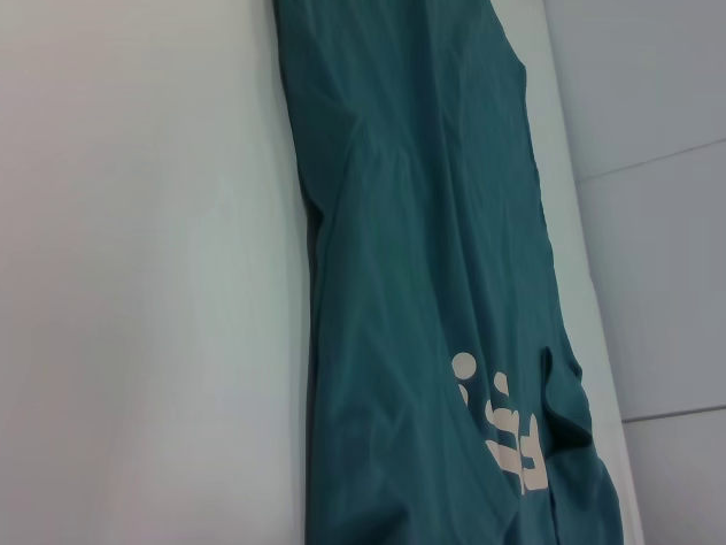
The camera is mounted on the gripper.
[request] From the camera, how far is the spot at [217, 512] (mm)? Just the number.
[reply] 170
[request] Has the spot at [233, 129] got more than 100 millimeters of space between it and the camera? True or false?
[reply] True
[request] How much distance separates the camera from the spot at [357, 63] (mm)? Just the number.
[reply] 320
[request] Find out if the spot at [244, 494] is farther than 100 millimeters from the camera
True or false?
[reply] True
